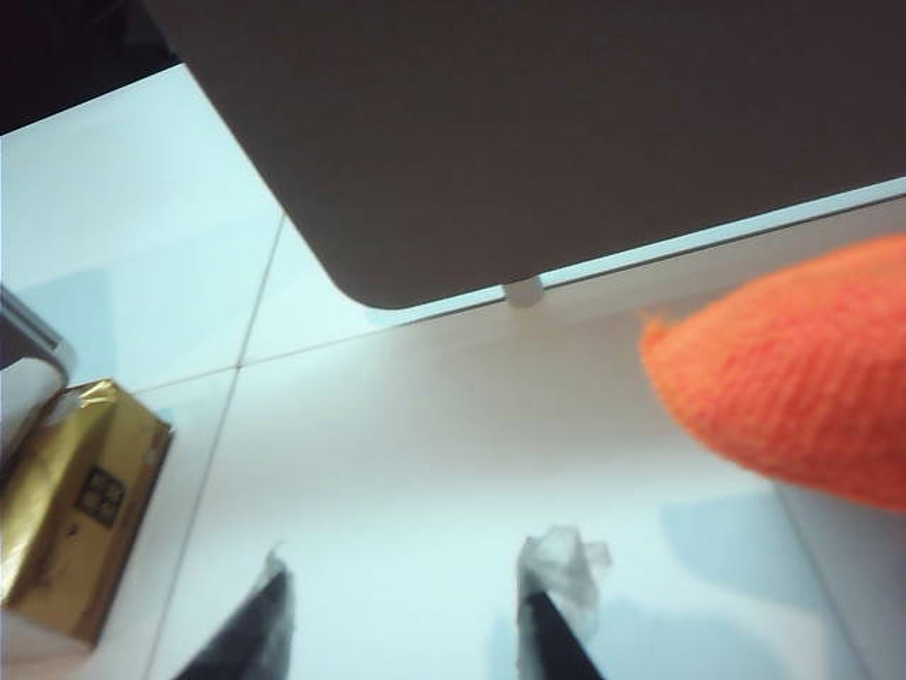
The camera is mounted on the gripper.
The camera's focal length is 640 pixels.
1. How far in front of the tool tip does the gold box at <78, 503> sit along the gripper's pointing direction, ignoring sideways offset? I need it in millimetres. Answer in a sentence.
The gold box at <78, 503> is 182 mm ahead.
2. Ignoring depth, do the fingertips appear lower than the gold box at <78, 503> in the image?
Yes.
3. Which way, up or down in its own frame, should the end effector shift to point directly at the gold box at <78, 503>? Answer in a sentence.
You'd move down.
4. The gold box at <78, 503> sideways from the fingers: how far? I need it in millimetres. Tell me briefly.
About 190 mm left, I think.
